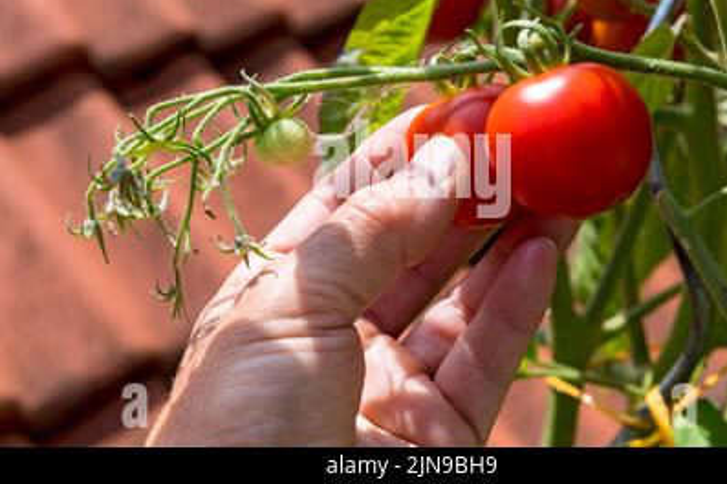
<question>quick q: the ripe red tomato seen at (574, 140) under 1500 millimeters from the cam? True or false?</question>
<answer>true</answer>
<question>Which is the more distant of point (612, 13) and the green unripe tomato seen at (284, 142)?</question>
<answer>point (612, 13)</answer>
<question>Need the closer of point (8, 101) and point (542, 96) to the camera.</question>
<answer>point (542, 96)</answer>
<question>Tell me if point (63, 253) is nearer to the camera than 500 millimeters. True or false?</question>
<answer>false</answer>
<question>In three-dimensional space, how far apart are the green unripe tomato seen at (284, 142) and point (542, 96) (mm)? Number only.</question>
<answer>76</answer>
